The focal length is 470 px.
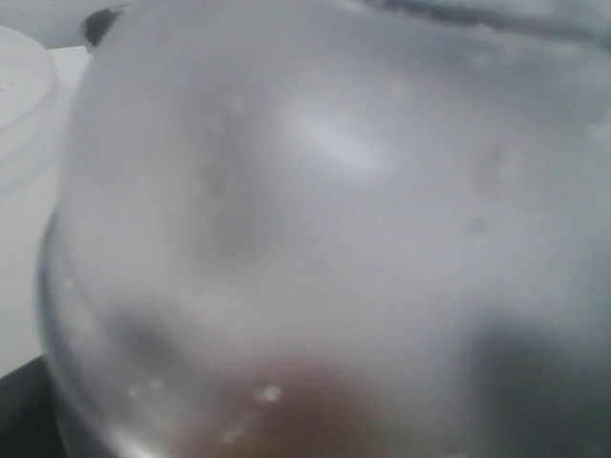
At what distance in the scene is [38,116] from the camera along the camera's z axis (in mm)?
378

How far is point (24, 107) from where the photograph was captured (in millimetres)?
385

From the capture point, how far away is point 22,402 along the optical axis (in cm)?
7.5

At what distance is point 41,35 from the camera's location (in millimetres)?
502

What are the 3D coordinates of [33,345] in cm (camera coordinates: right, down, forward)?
(-12.4, 6.4, 21.8)

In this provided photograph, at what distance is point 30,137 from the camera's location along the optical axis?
351 mm

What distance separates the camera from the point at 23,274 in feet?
0.824

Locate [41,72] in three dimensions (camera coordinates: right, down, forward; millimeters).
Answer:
(-244, -126, 442)

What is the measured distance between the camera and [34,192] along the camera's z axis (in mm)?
304

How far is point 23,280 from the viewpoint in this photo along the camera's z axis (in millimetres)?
248

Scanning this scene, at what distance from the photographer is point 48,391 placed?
0.081m

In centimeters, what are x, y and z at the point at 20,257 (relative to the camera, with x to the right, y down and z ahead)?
(-15.5, 2.7, 26.0)
